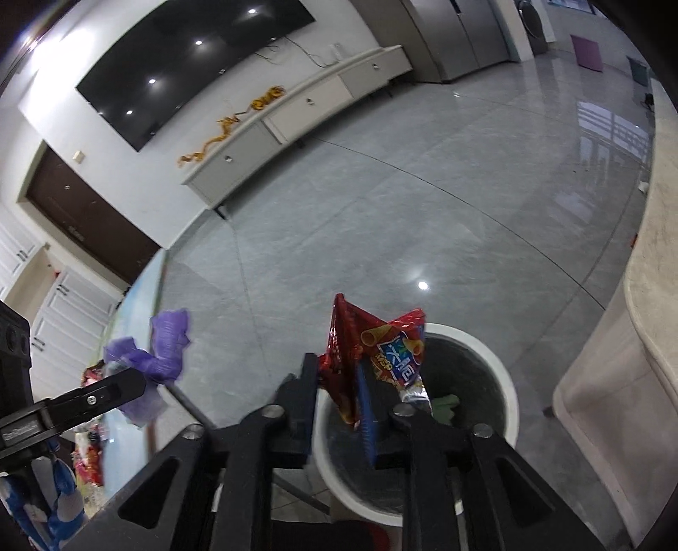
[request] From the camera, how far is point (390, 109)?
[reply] approx. 1375 millimeters
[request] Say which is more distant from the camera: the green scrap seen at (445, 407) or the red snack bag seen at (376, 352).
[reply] the green scrap
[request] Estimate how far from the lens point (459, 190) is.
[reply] approx. 756 millimeters
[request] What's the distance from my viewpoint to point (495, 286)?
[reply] approx. 552 millimeters
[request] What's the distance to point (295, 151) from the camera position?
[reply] approx. 1674 millimeters
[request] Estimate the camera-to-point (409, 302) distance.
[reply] approx. 654 millimeters
